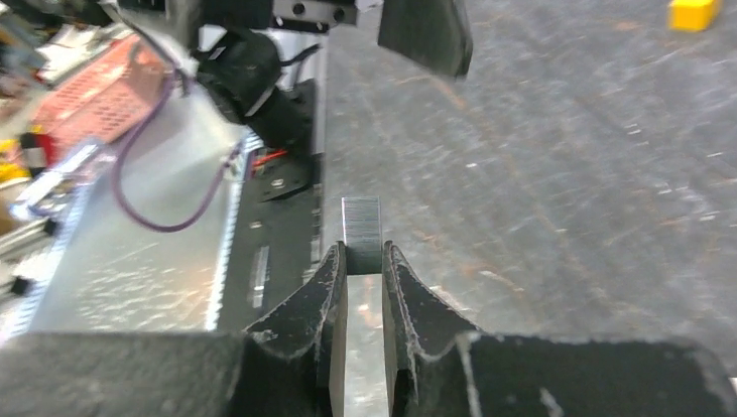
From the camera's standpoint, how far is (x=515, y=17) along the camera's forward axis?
0.489 m

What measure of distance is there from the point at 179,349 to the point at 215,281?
465 mm

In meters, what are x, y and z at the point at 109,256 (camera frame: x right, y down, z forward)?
(-0.356, 0.066, 0.598)

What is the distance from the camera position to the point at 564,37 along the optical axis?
0.437 meters

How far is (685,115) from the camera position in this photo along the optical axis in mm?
331

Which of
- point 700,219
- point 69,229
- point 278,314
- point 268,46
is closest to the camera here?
point 278,314

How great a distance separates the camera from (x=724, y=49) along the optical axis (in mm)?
346

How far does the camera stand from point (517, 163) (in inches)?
14.87

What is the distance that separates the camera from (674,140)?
0.324 metres

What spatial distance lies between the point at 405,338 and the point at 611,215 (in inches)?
11.71

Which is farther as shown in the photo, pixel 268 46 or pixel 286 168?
pixel 286 168

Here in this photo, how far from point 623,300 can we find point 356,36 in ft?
1.640

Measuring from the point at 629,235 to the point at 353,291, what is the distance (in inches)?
8.61

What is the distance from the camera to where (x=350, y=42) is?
2.057 feet

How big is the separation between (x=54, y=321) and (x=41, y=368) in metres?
0.675

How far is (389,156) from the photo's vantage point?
1.499 ft

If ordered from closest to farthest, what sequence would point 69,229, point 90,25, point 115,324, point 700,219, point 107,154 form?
point 700,219, point 115,324, point 69,229, point 107,154, point 90,25

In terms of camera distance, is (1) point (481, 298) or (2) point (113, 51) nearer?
(1) point (481, 298)

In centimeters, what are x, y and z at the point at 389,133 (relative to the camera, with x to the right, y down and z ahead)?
(2.3, -8.2, 47.7)

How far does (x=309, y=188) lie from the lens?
484 mm

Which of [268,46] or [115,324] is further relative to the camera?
[115,324]

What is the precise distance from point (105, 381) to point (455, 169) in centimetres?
39.1

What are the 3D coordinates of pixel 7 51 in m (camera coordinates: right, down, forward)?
(-3.567, -1.551, 4.278)
